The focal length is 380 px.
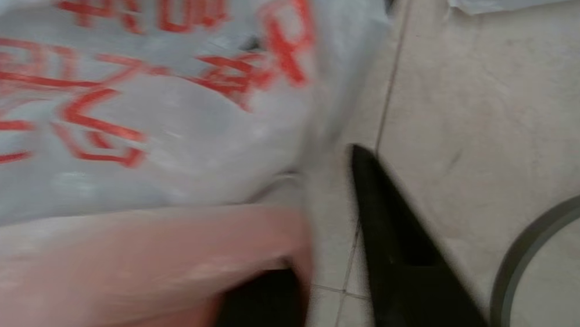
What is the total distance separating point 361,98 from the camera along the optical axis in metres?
0.356

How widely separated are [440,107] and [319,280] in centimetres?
20.1

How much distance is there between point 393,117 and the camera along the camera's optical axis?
0.354 m

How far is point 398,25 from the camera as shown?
1.153 ft

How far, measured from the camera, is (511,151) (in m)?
0.347

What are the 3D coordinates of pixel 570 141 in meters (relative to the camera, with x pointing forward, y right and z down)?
(0.342, 0.259, -0.021)

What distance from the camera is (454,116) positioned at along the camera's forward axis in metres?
0.350

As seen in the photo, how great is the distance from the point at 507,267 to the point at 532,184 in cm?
8.1

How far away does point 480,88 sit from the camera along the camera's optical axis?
34.7cm

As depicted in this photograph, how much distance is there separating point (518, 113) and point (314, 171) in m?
0.197

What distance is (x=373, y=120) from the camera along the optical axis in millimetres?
356

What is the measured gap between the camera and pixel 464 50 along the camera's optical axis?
1.139ft

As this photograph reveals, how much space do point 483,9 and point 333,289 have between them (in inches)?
11.27

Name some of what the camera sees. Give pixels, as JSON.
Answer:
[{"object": "grey hoop", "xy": [523, 253]}]

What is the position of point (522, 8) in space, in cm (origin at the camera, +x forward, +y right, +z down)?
(34.1, 21.2, -14.1)
